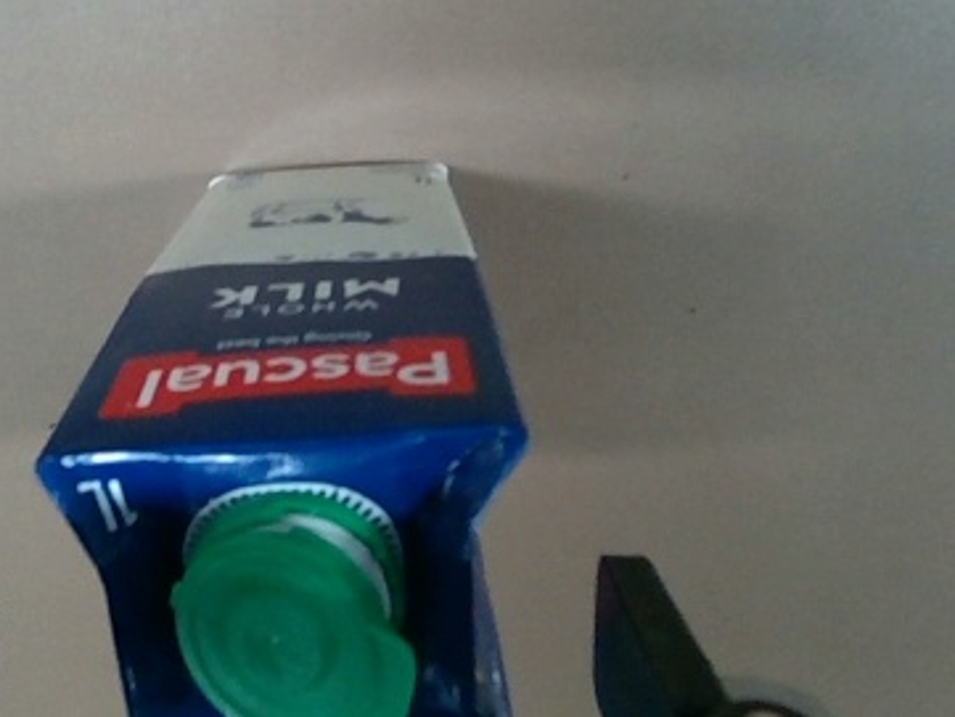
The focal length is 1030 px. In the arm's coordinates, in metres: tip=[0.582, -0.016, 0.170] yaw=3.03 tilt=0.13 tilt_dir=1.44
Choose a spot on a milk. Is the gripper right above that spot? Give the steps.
Milk: pixel (300, 451)
Spot straight below the gripper: (295, 610)
Offset right in the image ≈ 0.002 m
Offset up in the image ≈ 0.034 m
Image right, in the arm's axes = (cos(yaw), sin(yaw)) = (cos(3.03), sin(3.03)) = (-0.994, 0.111)
Image up, in the arm's axes = (-sin(yaw), cos(yaw)) = (-0.111, -0.994)
Move = offset right × image right + offset up × image up = 0.002 × (-0.994, 0.111) + 0.034 × (-0.111, -0.994) = (-0.006, -0.034) m
Goal = tip + move = (0.582, -0.016) + (-0.006, -0.034) = (0.576, -0.050) m
Length of the move = √((-0.006)² + (-0.034)²) = 0.035 m
Lined up (within 0.02 m)? 0.035 ≥ 0.02, so no
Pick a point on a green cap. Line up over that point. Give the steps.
Green cap: pixel (289, 636)
Spot straight below the gripper: (295, 610)
Offset right in the image ≈ 0.001 m
Offset up in the image ≈ 0.014 m, after correcting for the viewing angle (in raw pixels, the point is below the landing spot)
Image right, in the arm's axes = (cos(yaw), sin(yaw)) = (cos(3.03), sin(3.03)) = (-0.994, 0.111)
Image up, in the arm's axes = (-sin(yaw), cos(yaw)) = (-0.111, -0.994)
Move = offset right × image right + offset up × image up = 0.001 × (-0.994, 0.111) + 0.014 × (-0.111, -0.994) = (-0.003, -0.014) m
Goal = tip + move = (0.582, -0.016) + (-0.003, -0.014) = (0.579, -0.030) m
Length of the move = √((-0.003)² + (-0.014)²) = 0.014 m
Lined up to begin with (within 0.02 m)? 0.014 < 0.02, so yes
